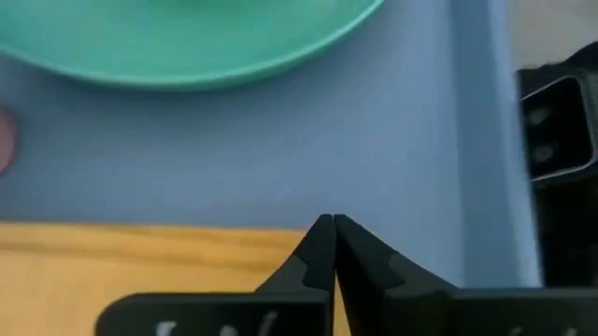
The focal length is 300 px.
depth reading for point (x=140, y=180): 12.8 cm
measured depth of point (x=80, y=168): 12.7 cm
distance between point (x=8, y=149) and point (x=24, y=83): 3.0 cm
